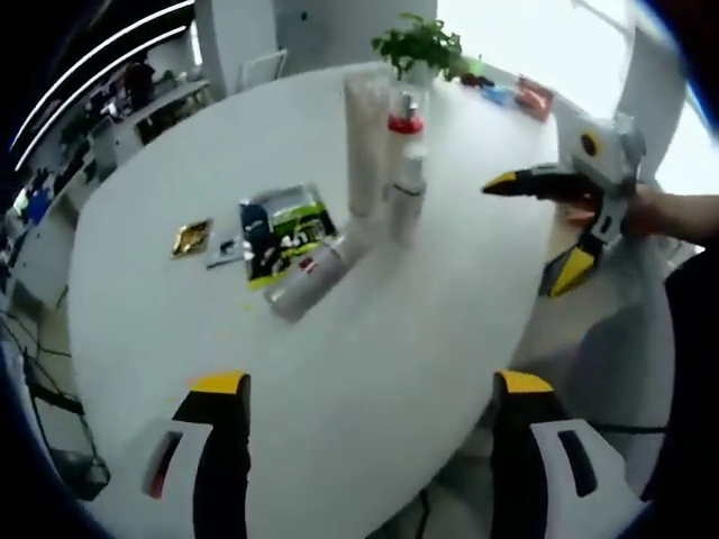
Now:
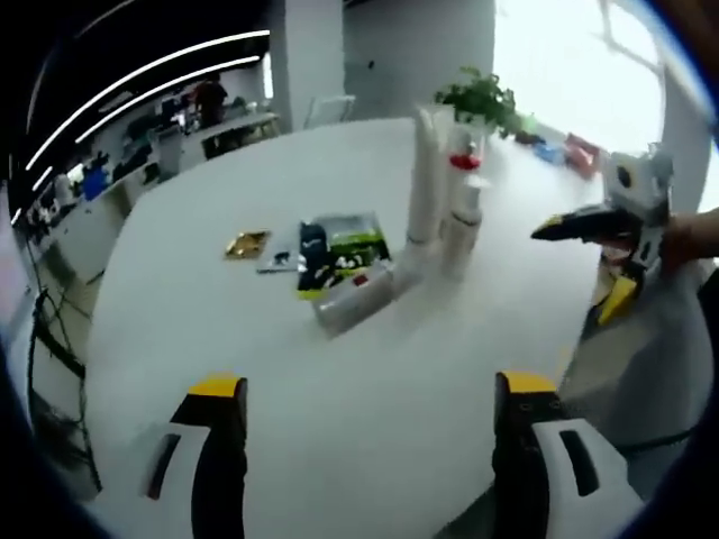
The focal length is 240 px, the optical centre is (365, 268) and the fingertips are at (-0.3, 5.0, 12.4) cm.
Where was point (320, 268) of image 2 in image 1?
[267, 251]
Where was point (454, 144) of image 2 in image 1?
[393, 109]
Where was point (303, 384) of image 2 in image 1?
[273, 376]
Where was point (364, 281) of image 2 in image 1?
[310, 263]
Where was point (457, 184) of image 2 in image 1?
[398, 152]
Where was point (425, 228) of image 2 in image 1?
[367, 202]
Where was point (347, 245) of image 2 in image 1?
[290, 222]
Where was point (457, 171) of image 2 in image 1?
[398, 136]
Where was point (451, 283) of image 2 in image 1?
[400, 250]
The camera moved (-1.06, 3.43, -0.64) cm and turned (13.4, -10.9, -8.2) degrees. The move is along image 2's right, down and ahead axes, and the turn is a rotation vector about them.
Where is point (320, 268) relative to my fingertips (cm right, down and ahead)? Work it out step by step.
Same point in image 1: (267, 251)
Lens distortion: too large to triangulate
Depth ~ 29.0 cm
Right of the camera = (x - centre x) * depth / focal length = (320 - 365) * 29.0 / 240 = -5.4 cm
Down from the camera = (y - centre y) * depth / focal length = (268 - 268) * 29.0 / 240 = 0.0 cm
From the fingertips = (right, down, depth) - fingertips = (-5.4, 0.0, 29.0) - (-0.3, 5.0, 12.4) = (-5.1, -5.0, 16.6) cm
Is that point where the fingertips would close? no
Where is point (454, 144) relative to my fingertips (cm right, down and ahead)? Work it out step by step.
Same point in image 1: (393, 109)
Lens distortion: too large to triangulate
Depth ~ 22.6 cm
Right of the camera ~ 9.9 cm
Down from the camera ~ -13.7 cm
From the fingertips = (right, down, depth) - fingertips = (9.9, -13.7, 22.6) - (-0.3, 5.0, 12.4) = (10.2, -18.7, 10.2) cm
Is that point where the fingertips would close? no
